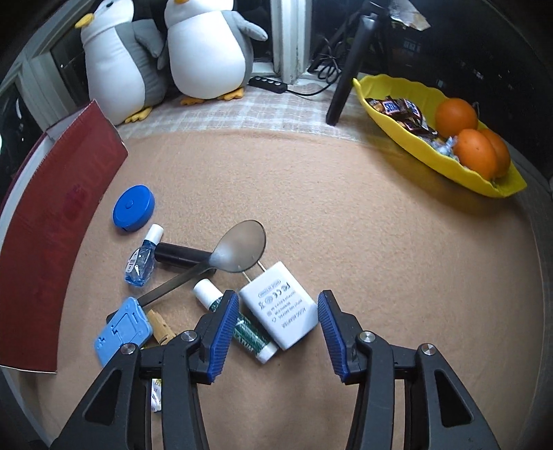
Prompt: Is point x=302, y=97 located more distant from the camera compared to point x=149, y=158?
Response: Yes

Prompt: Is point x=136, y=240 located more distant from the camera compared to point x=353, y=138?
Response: No

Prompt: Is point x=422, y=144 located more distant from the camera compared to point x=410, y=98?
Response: No

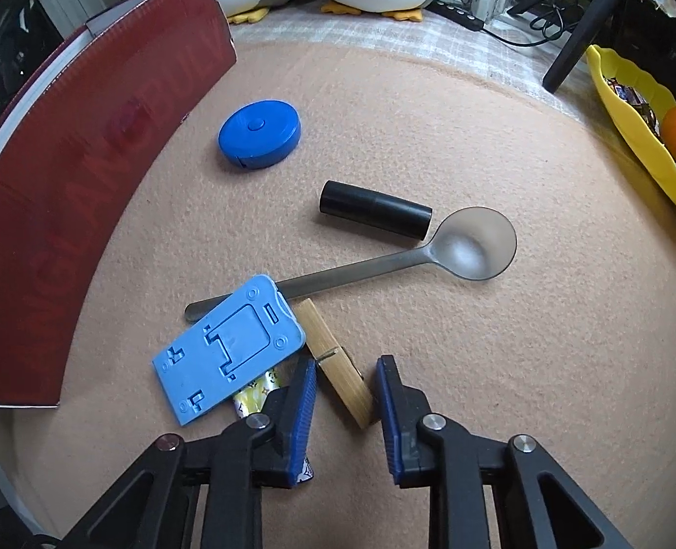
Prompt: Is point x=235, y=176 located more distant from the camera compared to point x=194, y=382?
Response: Yes

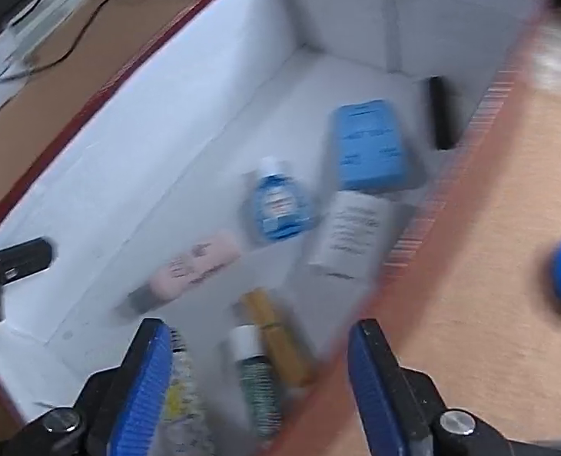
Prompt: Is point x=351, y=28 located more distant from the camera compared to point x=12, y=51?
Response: No

